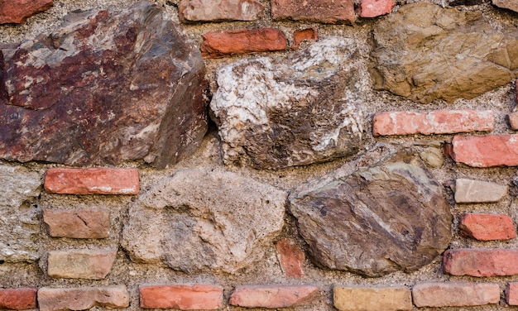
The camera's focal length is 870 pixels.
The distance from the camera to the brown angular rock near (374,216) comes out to 1.60 meters.
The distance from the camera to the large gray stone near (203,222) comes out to 1.61 meters.
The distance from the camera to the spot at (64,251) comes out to 1.61 meters.
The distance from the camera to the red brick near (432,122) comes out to 1.62 meters.
